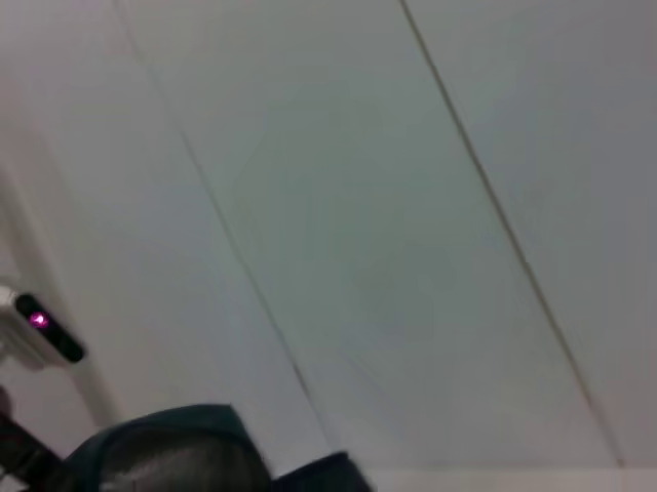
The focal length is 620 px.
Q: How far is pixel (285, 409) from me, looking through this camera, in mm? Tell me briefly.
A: Looking through the camera, pixel (285, 409) is about 834 mm away.
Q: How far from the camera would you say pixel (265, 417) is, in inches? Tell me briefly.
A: Pixel (265, 417) has a depth from the camera of 35 in.
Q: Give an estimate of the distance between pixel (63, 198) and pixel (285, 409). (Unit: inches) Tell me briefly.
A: The direct distance between pixel (63, 198) and pixel (285, 409) works out to 23 in.
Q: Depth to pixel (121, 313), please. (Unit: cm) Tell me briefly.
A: Pixel (121, 313) appears at a camera distance of 109 cm.
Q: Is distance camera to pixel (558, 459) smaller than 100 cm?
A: Yes
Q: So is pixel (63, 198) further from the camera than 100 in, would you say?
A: No
